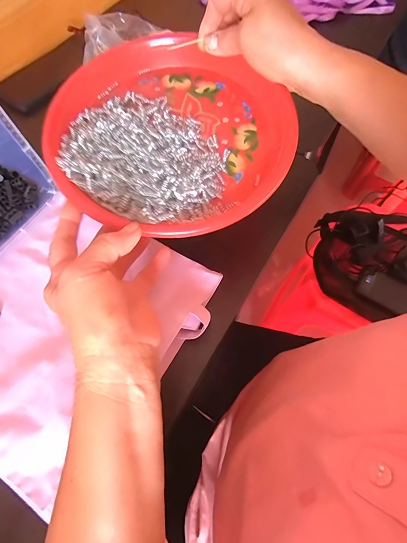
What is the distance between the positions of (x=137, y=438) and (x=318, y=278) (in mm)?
528

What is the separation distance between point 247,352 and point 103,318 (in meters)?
0.400

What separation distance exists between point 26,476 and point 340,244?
0.628 meters

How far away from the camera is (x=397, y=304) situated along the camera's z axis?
1.977ft

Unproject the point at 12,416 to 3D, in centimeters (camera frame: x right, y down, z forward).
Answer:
(-17.1, 13.0, 28.0)

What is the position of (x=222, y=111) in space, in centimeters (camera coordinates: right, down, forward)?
(2.0, -17.2, 33.5)

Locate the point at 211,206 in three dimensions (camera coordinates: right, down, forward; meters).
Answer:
(0.008, -0.061, 0.293)

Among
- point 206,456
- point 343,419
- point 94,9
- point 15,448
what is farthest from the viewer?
point 94,9

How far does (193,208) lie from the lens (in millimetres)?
287

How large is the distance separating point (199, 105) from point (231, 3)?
0.292ft

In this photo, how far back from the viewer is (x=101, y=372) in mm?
199

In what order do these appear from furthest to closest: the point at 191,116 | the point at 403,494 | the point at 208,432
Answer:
the point at 208,432, the point at 191,116, the point at 403,494

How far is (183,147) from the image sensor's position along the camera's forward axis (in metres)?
0.311

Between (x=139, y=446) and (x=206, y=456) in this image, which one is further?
(x=206, y=456)

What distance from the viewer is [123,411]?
199 mm

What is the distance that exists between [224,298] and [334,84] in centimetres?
38.3

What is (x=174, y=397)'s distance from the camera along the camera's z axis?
0.522 metres

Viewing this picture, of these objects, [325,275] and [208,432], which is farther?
[325,275]

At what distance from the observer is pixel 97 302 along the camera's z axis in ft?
0.681

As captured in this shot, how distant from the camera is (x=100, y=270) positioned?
0.218 m

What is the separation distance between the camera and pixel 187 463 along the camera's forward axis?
47.4 centimetres

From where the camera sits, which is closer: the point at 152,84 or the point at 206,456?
the point at 152,84
